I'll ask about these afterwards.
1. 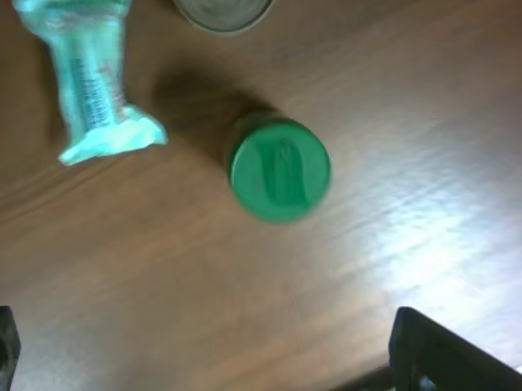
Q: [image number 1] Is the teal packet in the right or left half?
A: left
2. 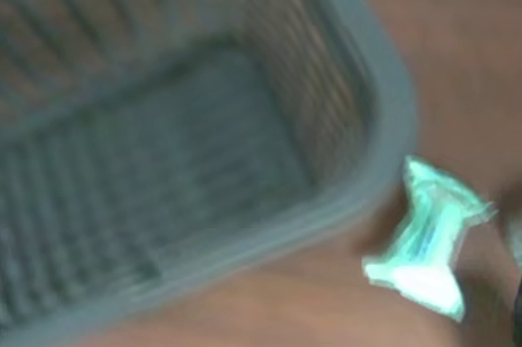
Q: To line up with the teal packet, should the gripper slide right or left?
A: right
